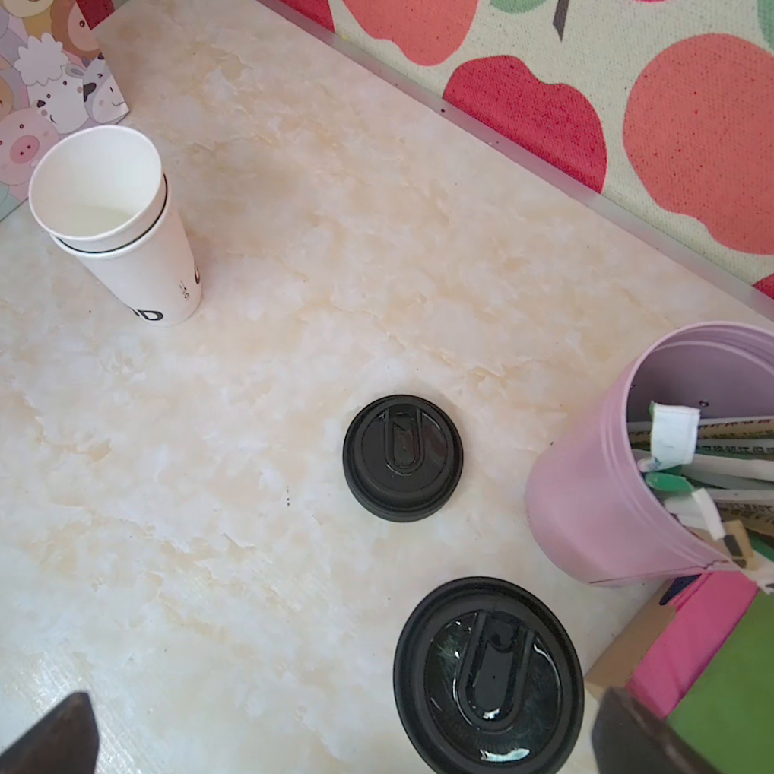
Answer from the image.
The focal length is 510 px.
In pixel coordinates where y counts downward from the top row, which of the cup or the black lid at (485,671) has the smaller y value?
Answer: the cup
If we cropped this photo down to only its right half, would the cup still be in it?
Answer: no
Drawing a vertical line through the black lid, how many of the cup and the black lid lie strictly to its left in the picture: one or none?
Answer: one
First claim: the black lid is nearer the camera than the cup. Second claim: the cup is nearer the camera than the black lid. Which is true, the first claim or the second claim?
Answer: the first claim
